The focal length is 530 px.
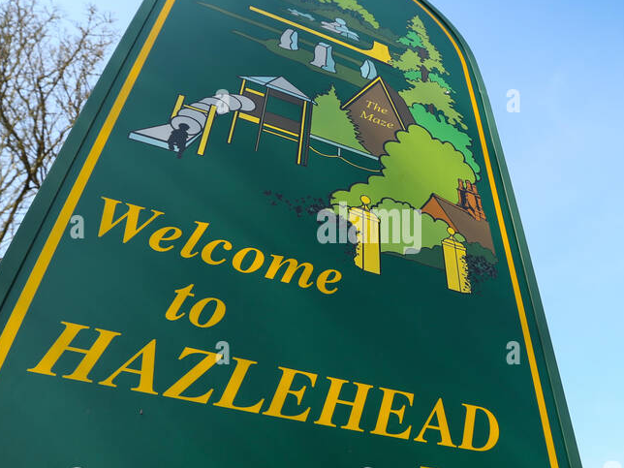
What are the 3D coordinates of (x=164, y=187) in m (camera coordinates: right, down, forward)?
(-0.75, -0.24, 2.89)

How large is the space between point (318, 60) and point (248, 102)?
0.87 meters

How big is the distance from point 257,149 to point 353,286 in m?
1.07

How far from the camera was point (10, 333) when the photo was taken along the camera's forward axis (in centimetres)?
217

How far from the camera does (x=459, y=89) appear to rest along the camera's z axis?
16.1ft

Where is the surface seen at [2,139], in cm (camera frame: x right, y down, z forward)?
(-601, -183, 1133)

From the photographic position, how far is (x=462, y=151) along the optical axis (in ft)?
13.9

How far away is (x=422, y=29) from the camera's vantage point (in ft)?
17.5

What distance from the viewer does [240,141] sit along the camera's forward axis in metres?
3.35

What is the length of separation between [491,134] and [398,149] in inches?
46.5

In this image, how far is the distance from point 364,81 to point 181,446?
3.12m

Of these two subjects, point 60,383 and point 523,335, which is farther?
point 523,335

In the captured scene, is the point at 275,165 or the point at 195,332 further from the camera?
the point at 275,165

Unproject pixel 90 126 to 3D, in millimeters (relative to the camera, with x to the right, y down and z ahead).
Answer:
(-1139, -553, 2966)

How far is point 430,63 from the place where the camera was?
497cm

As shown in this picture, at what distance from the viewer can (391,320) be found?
9.53 feet

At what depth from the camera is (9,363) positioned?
82.6 inches

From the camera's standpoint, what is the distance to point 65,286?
2.38 meters

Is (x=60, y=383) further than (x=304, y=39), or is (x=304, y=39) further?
(x=304, y=39)

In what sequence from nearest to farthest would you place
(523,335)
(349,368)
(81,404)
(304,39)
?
(81,404) < (349,368) < (523,335) < (304,39)

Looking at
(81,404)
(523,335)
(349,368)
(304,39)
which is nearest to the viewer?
(81,404)

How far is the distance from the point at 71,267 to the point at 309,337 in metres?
1.12

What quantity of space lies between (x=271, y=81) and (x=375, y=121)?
80 centimetres
